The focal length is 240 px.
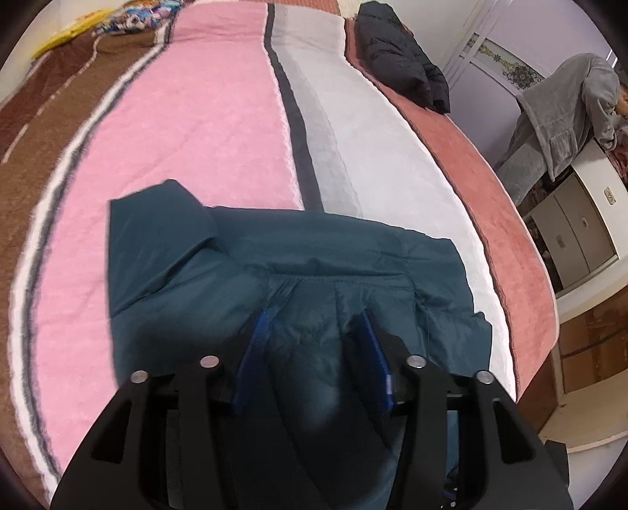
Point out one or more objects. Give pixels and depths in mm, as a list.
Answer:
- striped bed blanket (204, 130): 286 mm

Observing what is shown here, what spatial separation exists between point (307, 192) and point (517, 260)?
0.49 m

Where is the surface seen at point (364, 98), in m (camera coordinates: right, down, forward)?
(0.131, -0.401, 0.508)

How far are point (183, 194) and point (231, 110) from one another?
0.863 ft

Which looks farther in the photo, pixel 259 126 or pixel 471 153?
pixel 471 153

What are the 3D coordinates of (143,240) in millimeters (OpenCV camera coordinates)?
(-105, -10, 124)

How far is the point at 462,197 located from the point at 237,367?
0.51 meters

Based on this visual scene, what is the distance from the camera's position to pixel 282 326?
0.449 feet

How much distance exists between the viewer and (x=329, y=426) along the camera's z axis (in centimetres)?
11.2

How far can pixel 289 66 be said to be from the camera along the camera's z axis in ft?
1.62

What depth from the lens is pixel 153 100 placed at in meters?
0.29

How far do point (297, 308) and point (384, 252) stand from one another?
78mm

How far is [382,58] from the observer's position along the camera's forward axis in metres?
0.61

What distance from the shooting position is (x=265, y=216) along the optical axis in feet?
0.55

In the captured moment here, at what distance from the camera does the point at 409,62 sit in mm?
586

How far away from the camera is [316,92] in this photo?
1.450 ft

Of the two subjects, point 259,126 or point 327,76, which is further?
point 327,76

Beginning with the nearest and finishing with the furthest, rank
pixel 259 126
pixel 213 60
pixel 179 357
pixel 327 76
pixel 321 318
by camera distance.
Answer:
pixel 179 357
pixel 321 318
pixel 259 126
pixel 213 60
pixel 327 76
